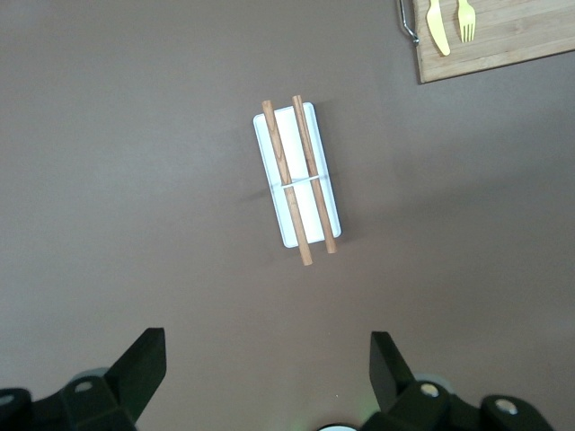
- deeper object, the surface at <560, 371> vs the surface at <349, 35>: The surface at <560, 371>
- spatial distance the surface at <552, 355> to the surface at <254, 349>: 58 cm
- the surface at <560, 371>–the surface at <349, 35> distance: 75 cm
- true distance the surface at <331, 180> to the surface at <219, 83>: 25 cm
- estimated depth of the surface at <123, 37>: 58 cm
